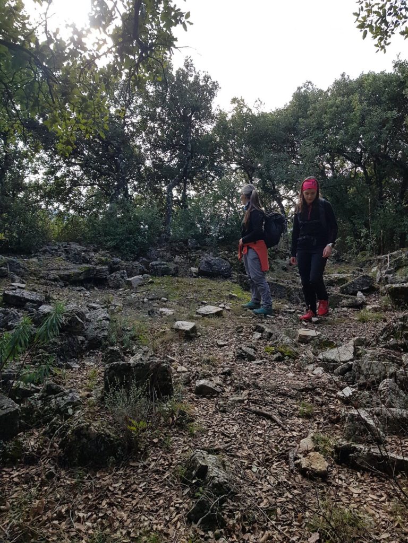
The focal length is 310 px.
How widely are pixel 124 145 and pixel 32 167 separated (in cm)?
471

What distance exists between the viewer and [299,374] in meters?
3.36

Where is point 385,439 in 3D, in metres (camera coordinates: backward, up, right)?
(-2.03, -1.10, 1.19)

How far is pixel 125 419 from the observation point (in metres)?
2.26

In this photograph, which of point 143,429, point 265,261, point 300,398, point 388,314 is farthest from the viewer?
point 265,261

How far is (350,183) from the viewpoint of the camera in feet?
47.8

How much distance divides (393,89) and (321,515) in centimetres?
1707

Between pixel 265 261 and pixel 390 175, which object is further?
pixel 390 175

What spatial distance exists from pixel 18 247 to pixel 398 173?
16267mm

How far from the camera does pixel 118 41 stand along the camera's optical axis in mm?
3201

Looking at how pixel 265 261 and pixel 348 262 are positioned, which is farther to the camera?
pixel 348 262

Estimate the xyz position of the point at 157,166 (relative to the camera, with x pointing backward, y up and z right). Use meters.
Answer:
(-18.78, 6.32, -2.80)

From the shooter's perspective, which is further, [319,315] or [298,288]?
[298,288]

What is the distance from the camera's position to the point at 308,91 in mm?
17812

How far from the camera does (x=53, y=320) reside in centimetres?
224

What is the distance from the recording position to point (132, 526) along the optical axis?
164 centimetres

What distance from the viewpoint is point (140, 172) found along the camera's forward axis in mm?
18531

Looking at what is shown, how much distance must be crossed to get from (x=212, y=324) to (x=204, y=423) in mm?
2776

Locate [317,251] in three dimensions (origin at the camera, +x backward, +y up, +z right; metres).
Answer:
(-5.29, 0.35, 1.93)

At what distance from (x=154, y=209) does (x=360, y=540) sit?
12.2m

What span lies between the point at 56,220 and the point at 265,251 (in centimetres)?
1158

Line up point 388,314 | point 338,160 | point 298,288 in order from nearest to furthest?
1. point 388,314
2. point 298,288
3. point 338,160

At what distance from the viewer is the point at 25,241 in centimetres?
1049
